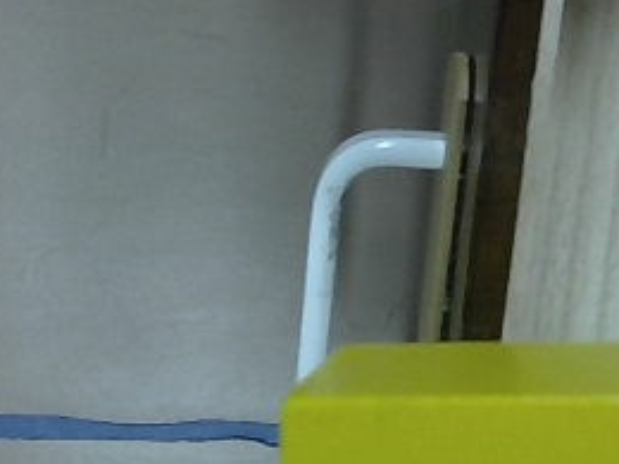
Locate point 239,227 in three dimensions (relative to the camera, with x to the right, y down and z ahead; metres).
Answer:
(-0.027, -0.002, 0.430)

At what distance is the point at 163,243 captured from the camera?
0.43 m

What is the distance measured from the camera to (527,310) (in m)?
0.31

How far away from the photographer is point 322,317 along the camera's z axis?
27.9 cm

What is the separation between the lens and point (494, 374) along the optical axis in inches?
5.71

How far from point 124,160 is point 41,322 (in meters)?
0.07

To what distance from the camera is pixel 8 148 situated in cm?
41.9

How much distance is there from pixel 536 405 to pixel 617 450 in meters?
0.01

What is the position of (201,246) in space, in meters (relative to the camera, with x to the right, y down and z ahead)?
(-0.041, 0.005, 0.431)

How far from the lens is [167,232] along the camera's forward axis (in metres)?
0.43

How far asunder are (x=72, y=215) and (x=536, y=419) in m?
0.32

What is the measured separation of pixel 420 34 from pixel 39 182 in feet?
0.50

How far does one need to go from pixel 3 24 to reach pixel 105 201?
7.4cm

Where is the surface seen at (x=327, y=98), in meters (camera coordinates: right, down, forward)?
(0.007, -0.051, 0.418)

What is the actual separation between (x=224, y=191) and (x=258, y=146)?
0.85 inches

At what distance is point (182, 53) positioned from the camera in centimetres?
41.2

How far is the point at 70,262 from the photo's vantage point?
431 mm

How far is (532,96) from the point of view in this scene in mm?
222
